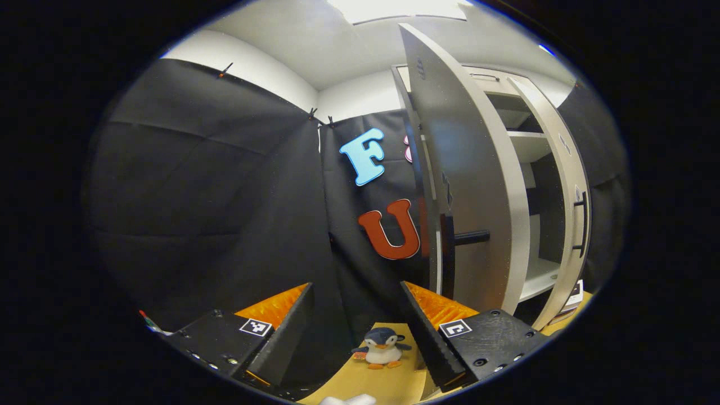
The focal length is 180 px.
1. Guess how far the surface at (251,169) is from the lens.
54.9 cm
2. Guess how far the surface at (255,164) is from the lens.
56.4 cm
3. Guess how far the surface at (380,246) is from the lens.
89.1 cm
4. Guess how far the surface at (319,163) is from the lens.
93.3 cm
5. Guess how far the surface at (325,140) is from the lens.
97.5 cm
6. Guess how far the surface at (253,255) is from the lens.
52.9 cm
